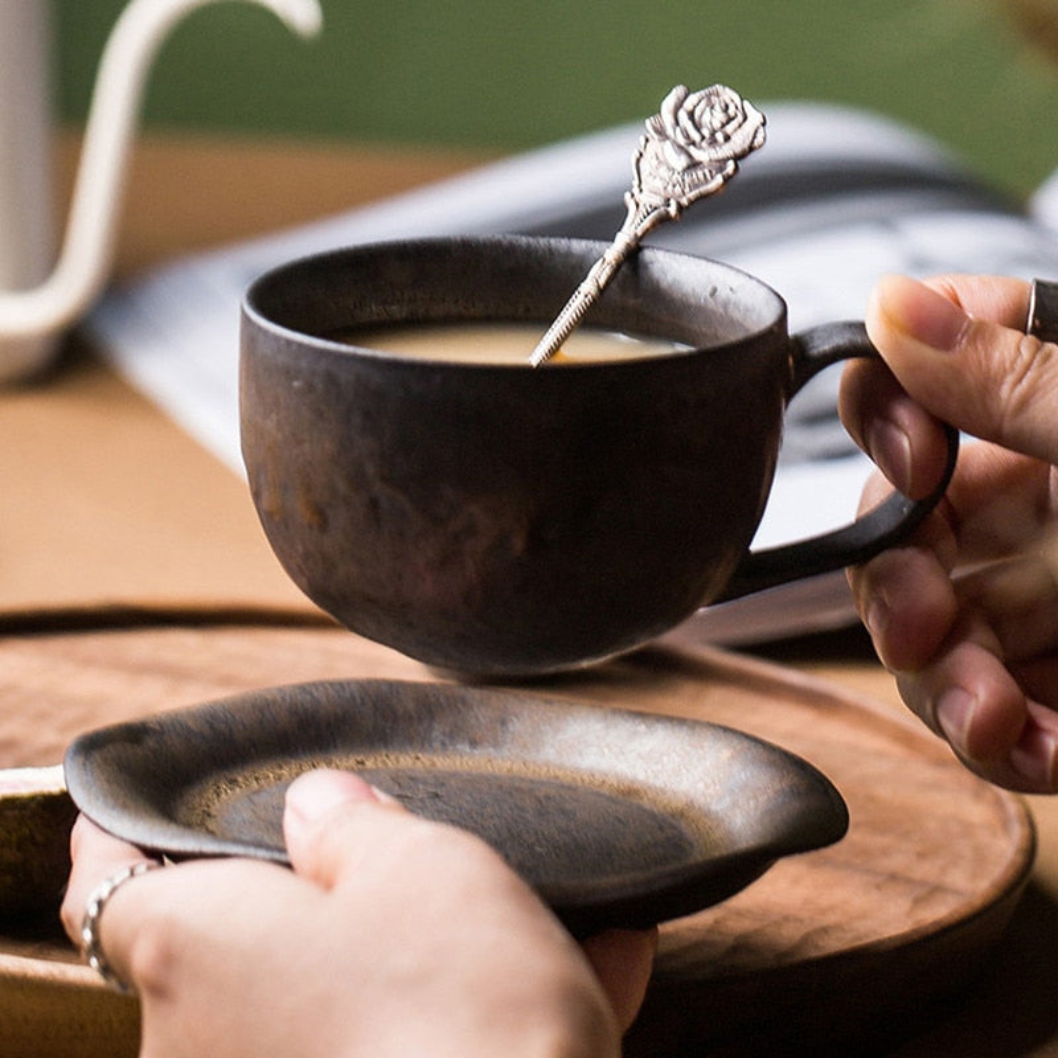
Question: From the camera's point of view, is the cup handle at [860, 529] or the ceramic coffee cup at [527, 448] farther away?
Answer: The cup handle, it's more distant.

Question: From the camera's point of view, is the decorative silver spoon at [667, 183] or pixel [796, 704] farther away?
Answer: Pixel [796, 704], it's more distant.

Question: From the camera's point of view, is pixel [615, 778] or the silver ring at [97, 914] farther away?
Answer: Pixel [615, 778], it's more distant.

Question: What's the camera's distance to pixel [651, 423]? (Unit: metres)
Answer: Roughly 0.402 metres.

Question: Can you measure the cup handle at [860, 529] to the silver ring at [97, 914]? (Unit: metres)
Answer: Looks like 0.148 metres.

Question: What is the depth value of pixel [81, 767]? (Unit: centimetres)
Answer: Around 44.1 centimetres.

